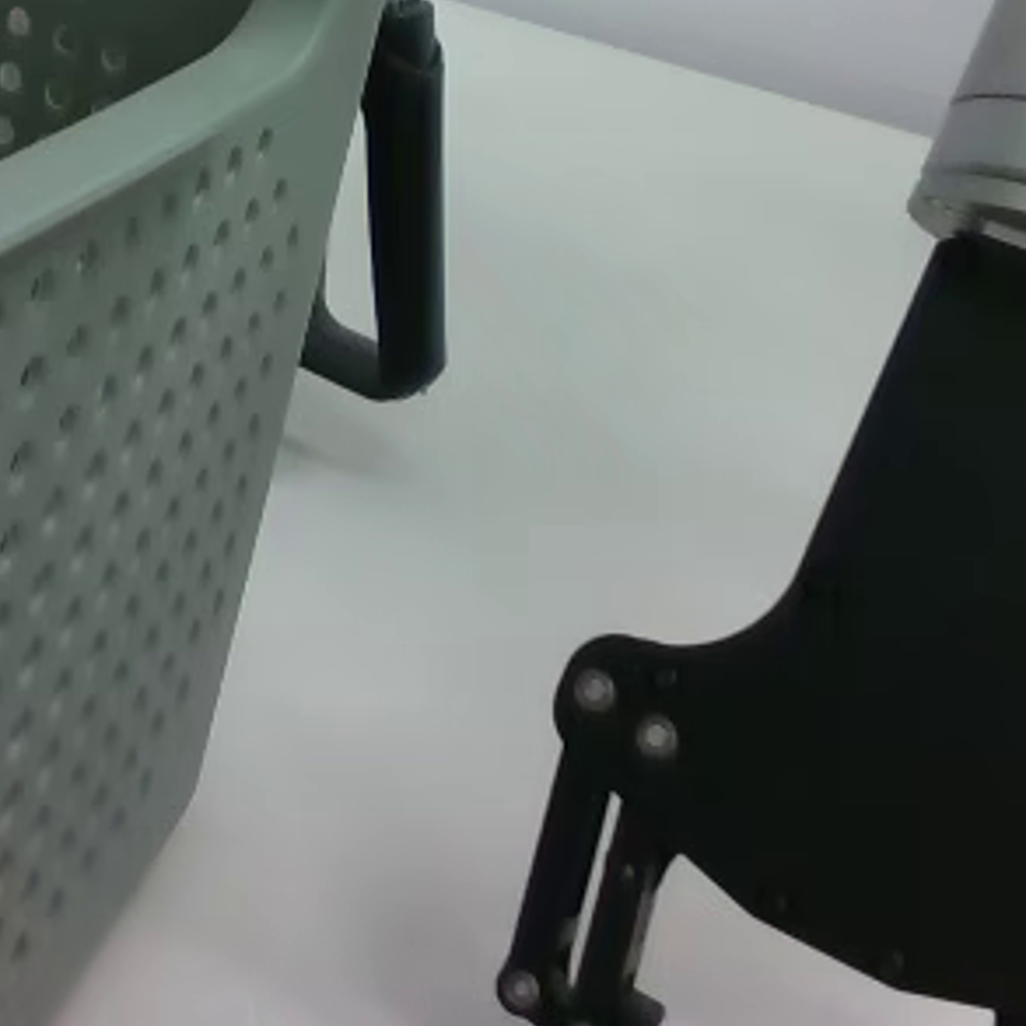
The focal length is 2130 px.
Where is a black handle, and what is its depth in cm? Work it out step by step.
Position in the image: (383, 365)
Opposite edges: (364, 397), (443, 59)
Apparent span = √((443 − 364)² + (397 − 59)²) = 347 px
Real span ≈ 8.0 cm
Distance from the camera = focal length × real span ÷ apparent span = 2130 × 8.0 ÷ 347 = 49.1 cm
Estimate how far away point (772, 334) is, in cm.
61.2
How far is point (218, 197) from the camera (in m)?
0.26
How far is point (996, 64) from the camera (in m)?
0.28
